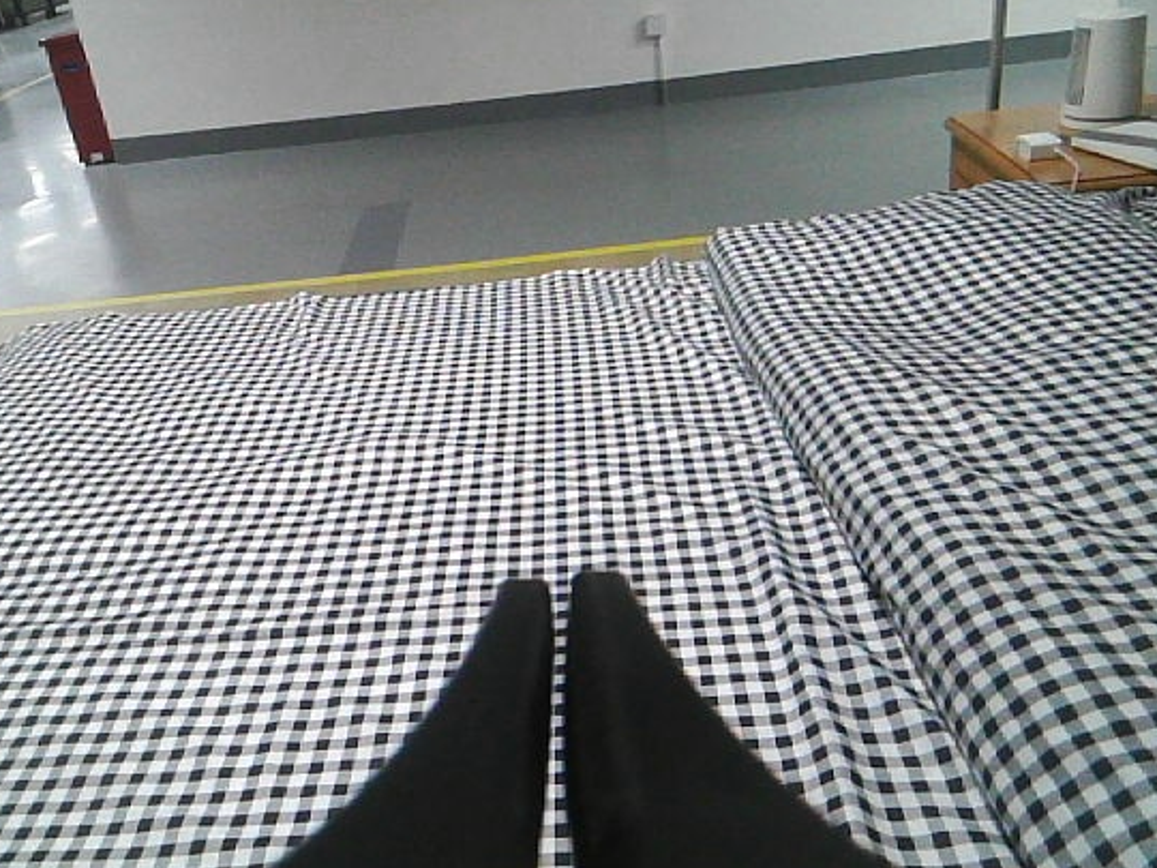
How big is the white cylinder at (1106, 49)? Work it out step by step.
Physical size: about 17.3 cm
Endpoints: (1101, 119), (1109, 12)
Apparent size = sqrt((1109 - 1101)^2 + (119 - 12)^2) = 107 px
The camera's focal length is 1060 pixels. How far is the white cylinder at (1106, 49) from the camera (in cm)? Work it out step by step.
Distance from the camera = focal length * physical size / apparent size = 1060 * 17.3 / 107 = 171.4 cm
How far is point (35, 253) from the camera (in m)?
3.60
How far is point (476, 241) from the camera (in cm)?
319.4
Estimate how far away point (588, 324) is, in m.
1.32
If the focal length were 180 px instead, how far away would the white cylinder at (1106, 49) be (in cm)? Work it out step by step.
Distance from the camera = focal length * physical size / apparent size = 180 * 17.3 / 107 = 29.1 cm
